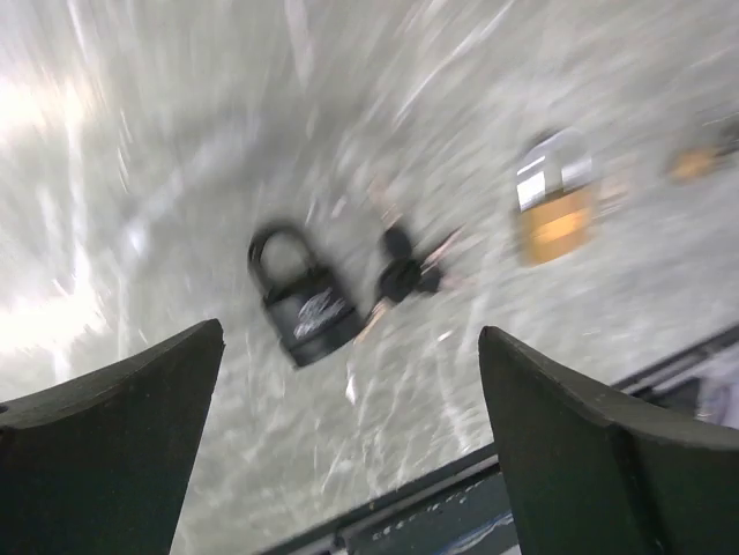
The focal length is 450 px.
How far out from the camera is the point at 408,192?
318 millimetres

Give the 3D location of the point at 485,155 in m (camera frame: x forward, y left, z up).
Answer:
(0.338, -0.088, 0.093)

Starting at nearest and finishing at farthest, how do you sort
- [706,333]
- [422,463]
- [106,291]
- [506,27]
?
[106,291] → [506,27] → [422,463] → [706,333]

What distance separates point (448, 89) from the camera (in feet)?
1.015

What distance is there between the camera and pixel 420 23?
28.8 cm

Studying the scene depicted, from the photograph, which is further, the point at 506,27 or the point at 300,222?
the point at 506,27

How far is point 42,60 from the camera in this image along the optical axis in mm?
214

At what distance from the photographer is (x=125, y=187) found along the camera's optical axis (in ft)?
0.799

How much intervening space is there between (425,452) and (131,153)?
32.6 cm

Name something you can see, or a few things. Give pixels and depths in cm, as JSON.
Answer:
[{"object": "black padlock", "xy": [304, 303], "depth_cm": 28.1}]

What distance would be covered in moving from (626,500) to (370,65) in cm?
27.5

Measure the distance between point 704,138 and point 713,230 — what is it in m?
0.112

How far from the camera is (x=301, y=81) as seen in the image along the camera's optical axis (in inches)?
10.51

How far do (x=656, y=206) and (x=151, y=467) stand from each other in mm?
490

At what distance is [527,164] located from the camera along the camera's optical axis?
1.172 feet

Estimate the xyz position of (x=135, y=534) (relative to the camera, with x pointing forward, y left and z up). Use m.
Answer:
(0.096, 0.050, -0.054)

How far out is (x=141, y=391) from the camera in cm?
9.6

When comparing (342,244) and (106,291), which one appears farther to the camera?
(342,244)
